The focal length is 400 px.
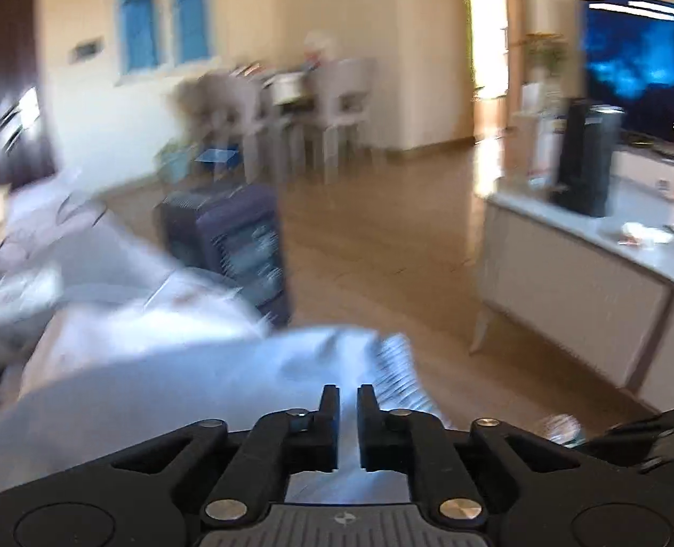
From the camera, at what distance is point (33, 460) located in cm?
24.8

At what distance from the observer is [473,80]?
3.44 meters

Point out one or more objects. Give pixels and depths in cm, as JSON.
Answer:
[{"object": "white TV cabinet", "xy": [595, 285], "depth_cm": 62.1}]

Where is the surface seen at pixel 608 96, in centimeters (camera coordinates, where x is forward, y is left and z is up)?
(170.4, -151.4, 103.0)

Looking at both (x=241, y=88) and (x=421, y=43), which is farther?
(x=421, y=43)

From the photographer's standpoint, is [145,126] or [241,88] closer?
[241,88]

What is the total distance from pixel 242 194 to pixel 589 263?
0.80 metres

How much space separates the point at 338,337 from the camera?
41.0cm

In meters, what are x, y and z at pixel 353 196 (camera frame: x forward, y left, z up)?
(2.291, -0.096, 0.449)

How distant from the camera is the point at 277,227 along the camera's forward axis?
106.4 cm

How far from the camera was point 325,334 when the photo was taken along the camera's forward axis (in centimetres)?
41.0

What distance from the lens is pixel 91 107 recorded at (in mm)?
2649

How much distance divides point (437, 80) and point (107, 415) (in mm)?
3502

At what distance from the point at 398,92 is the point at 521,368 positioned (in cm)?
254.3

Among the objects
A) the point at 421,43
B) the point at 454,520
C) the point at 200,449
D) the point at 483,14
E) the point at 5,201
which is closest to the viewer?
the point at 454,520

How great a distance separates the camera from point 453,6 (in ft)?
9.59

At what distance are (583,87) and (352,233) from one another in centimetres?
165.0

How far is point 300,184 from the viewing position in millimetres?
2596
